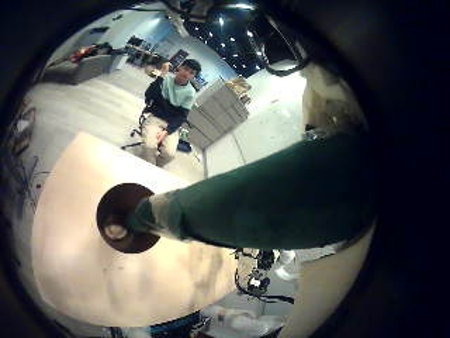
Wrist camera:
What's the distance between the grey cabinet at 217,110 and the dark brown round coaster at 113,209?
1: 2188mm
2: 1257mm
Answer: 1
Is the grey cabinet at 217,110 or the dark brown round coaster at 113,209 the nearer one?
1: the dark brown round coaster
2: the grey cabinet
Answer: 1
